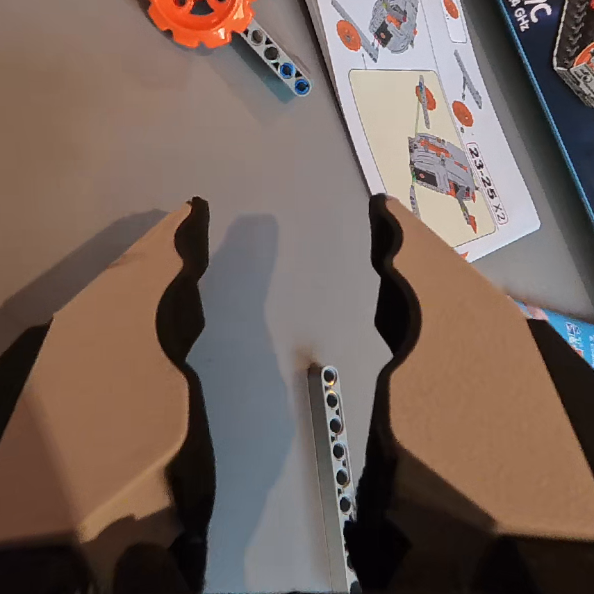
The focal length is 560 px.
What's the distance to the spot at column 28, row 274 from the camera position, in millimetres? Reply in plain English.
The spot at column 28, row 274 sits 147 mm from the camera.

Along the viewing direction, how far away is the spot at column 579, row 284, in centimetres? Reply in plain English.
Seen from the camera, the spot at column 579, row 284 lies at a depth of 32.5 cm.

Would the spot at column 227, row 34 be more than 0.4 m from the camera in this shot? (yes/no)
no

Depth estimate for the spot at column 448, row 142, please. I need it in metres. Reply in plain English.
The distance between the lens and the spot at column 448, row 142 is 0.277 m.

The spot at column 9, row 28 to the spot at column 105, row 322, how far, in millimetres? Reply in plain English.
The distance from the spot at column 9, row 28 to the spot at column 105, row 322 is 116 mm.

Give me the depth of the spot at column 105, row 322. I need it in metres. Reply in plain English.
From the viewpoint of this photo, the spot at column 105, row 322 is 0.094 m away.

